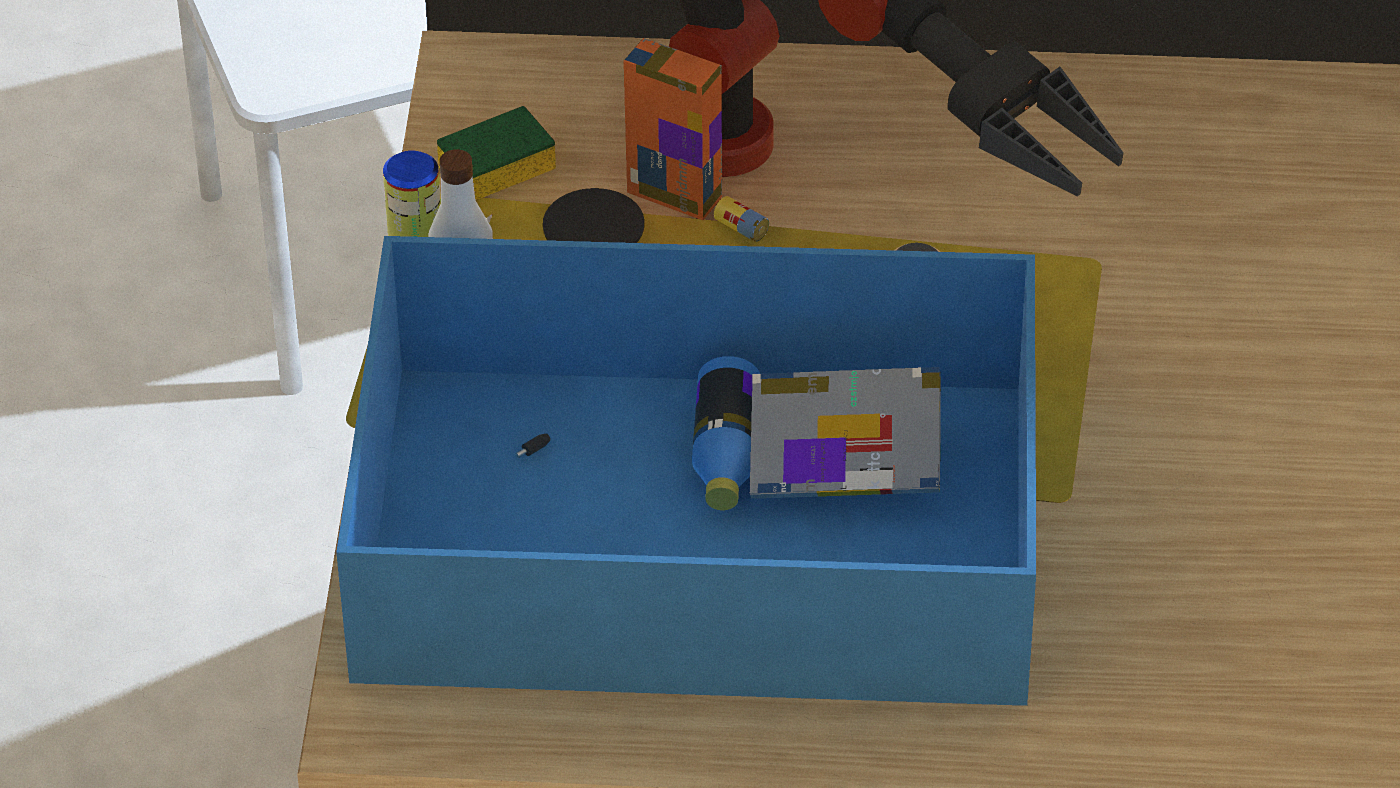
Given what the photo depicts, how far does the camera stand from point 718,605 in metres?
3.759

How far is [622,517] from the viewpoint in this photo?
13.100 ft

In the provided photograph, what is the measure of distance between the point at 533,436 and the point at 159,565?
1257 millimetres

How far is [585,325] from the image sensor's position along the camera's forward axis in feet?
13.375

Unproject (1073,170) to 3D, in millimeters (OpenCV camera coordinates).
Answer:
(372, -222, 4330)

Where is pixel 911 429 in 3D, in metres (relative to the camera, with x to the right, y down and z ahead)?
(0.193, 0.032, 3.962)

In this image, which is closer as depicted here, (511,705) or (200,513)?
(511,705)

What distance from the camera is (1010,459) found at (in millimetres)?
4041

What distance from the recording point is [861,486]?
3949mm

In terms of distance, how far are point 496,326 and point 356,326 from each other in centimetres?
143.9

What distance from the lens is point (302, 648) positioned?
511.6 cm

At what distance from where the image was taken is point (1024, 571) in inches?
146.22

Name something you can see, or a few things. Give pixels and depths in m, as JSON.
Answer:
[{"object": "box", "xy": [673, 128], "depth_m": 4.215}, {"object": "plug", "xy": [533, 445], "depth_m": 4.044}]

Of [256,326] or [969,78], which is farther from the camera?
[256,326]

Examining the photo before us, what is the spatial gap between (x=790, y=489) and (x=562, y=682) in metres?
0.289

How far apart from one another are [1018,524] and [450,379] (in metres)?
0.562

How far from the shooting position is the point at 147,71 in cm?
585.5

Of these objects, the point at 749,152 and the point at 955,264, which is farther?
the point at 749,152
